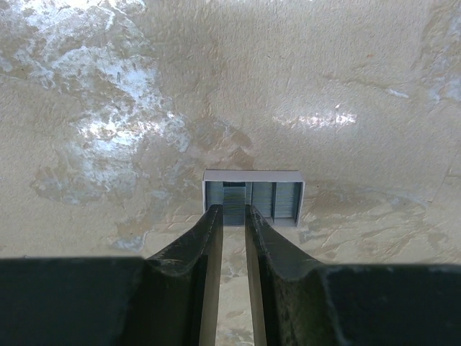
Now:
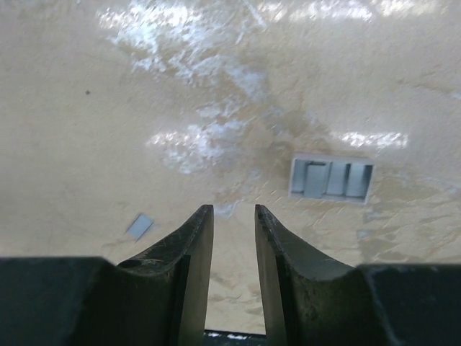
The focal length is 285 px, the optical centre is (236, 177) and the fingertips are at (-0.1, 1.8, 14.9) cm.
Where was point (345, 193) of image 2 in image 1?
[273, 214]
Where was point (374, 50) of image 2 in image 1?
[293, 35]
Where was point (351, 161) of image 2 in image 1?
[277, 176]
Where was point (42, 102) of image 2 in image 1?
out of view
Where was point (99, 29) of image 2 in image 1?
out of view
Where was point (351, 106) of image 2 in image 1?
[271, 109]
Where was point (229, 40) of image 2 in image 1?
[96, 25]
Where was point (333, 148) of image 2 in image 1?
[256, 162]
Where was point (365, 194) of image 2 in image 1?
[297, 214]
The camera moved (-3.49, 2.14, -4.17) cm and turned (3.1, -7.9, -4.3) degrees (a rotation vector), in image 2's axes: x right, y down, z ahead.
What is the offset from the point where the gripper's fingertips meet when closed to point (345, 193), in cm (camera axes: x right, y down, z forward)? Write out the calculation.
Match in image 1: (273, 214)
Lens distortion: small
Corrected for the turn = (273, 214) rotated by (-3.1, 7.9, 4.3) degrees = (311, 235)
Parallax in y = 235 - 193 = 42 px
Pixels from centre = 235 - 177 = 58 px
Depth = (focal length * move down - pixels from centre * move ahead) / parallax = (285 * 2.14 - 58 * (-4.17)) / 42 = (609.9 - (-241.86)) / 42 = 851.76 / 42 = 20.3 cm
Right of the camera = (x - centre x) * depth / focal length = (345 - 236) * 20.3 / 285 = 7.8 cm
Down from the camera = (y - centre y) * depth / focal length = (193 - 177) * 20.3 / 285 = 1.1 cm
From the fingertips = (right, down, depth) - fingertips = (7.8, 1.1, 20.3) - (-0.1, 1.8, 14.9) = (7.9, -0.7, 5.4) cm
Between the fingers? no
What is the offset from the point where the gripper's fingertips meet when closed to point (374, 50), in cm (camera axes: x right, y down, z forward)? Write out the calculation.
Match in image 1: (293, 35)
Lens distortion: small, but the shift is too small to rely on once the turn is undone
Depth: about 16.8 cm
Right of the camera: about 8.3 cm
Down from the camera: about -7.6 cm
From the fingertips = (right, down, depth) - fingertips = (8.3, -7.6, 16.8) - (-0.1, 1.8, 14.9) = (8.4, -9.4, 1.9) cm
Between the fingers? no
